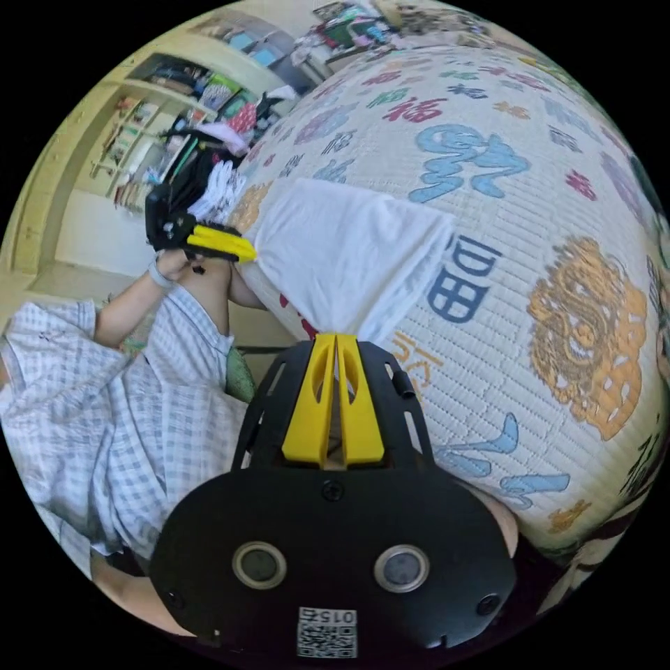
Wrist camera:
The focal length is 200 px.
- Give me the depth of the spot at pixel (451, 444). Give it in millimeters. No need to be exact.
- 134mm
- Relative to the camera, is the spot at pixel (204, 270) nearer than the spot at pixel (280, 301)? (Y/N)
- N
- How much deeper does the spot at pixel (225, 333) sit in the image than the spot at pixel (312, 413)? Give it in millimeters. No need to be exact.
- 303mm
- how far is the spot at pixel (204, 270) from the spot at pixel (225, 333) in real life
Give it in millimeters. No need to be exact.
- 162mm
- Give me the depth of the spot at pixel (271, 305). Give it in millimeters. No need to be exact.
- 302mm
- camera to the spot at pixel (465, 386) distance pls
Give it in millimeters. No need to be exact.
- 129mm
